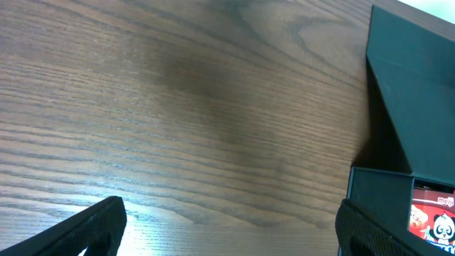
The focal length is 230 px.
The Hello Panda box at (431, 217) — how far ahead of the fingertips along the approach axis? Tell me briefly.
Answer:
I'd say 10 cm.
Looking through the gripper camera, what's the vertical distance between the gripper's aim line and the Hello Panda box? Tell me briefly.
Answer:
Move 12 cm down.
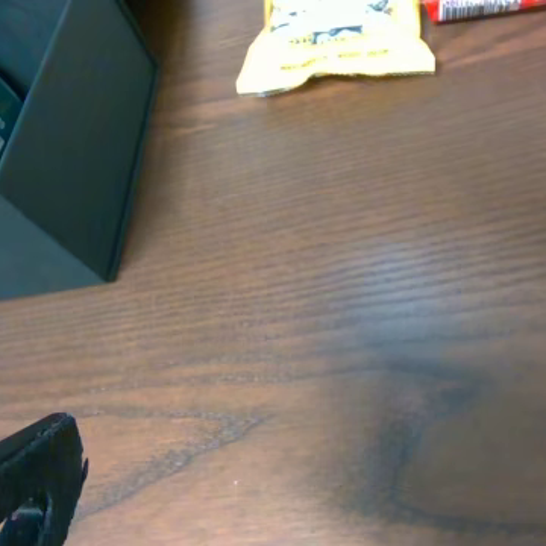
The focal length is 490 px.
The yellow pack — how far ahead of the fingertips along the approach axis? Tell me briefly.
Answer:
I'd say 23 cm.
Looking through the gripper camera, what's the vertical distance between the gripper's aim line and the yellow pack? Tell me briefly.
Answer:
Move 8 cm up.
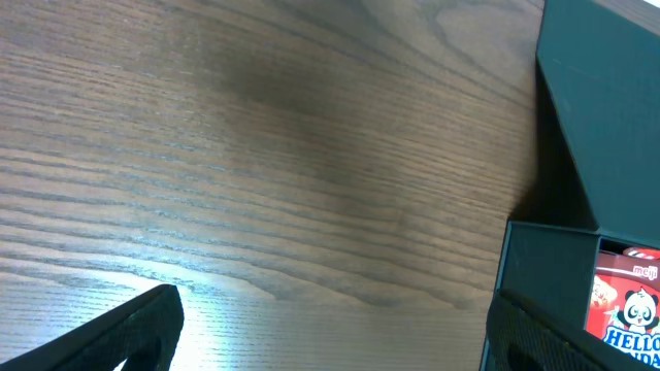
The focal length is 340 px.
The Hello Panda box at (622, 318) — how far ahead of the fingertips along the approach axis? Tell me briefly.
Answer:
I'd say 10 cm.
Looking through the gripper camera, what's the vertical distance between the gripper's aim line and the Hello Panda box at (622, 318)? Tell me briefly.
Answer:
Move 12 cm down.
